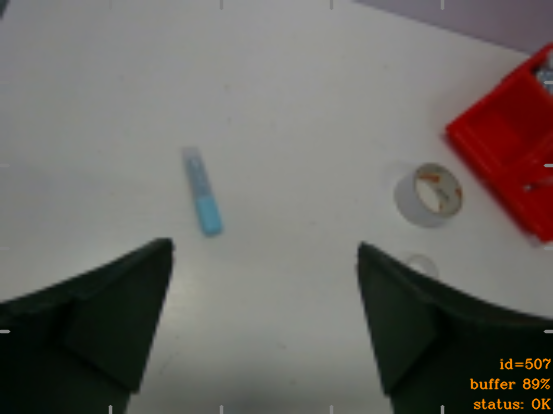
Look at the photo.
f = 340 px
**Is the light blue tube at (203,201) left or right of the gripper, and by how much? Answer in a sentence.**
I'd say 8.3 centimeters to the left.

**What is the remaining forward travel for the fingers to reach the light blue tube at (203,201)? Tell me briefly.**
Around 18.5 centimeters to go.

